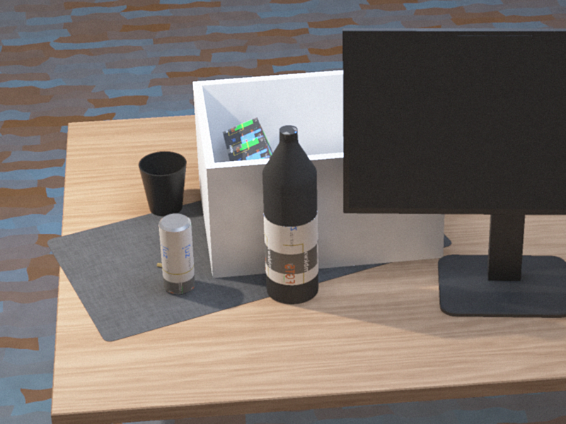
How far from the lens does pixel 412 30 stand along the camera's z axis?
2.43 metres

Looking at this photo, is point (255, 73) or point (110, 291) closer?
point (110, 291)

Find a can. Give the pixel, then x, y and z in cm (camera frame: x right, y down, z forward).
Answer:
(177, 254), at (-17.5, 7.0, 264.1)

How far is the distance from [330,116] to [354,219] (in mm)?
289

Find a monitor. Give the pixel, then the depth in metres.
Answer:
(463, 150), 2.540 metres

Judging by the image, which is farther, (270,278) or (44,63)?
(44,63)

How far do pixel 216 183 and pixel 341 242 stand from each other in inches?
9.82

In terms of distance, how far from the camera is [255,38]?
5253 millimetres

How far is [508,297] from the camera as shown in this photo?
2646 mm

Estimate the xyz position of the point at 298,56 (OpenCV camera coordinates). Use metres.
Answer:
(0.049, -0.499, 5.136)

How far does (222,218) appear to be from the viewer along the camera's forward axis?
104.97 inches

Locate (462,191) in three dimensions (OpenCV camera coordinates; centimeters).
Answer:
(29.0, -3.3, 258.3)

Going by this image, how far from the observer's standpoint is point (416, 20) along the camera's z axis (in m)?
5.33

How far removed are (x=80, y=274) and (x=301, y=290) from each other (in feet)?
1.29

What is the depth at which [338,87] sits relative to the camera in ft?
9.47

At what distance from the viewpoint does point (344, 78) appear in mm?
2482

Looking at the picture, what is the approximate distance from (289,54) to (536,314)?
2.66 metres

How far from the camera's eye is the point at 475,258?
2.75 meters
